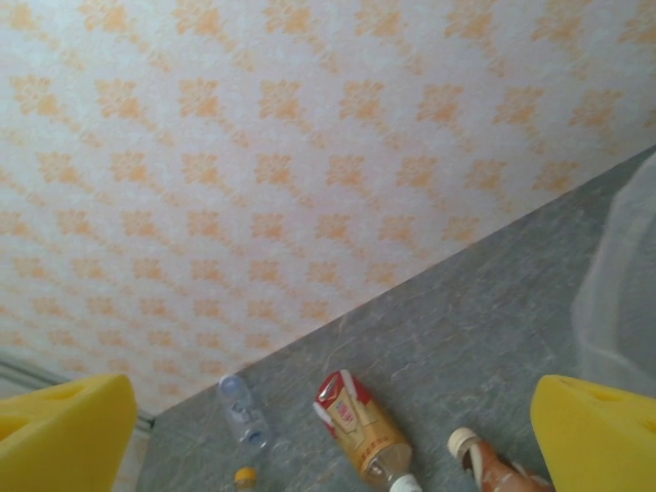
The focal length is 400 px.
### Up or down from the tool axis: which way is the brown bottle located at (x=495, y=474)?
Move down.

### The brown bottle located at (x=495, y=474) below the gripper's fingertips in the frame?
Yes.

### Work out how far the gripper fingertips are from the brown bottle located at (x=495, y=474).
Close to 35.5 centimeters.

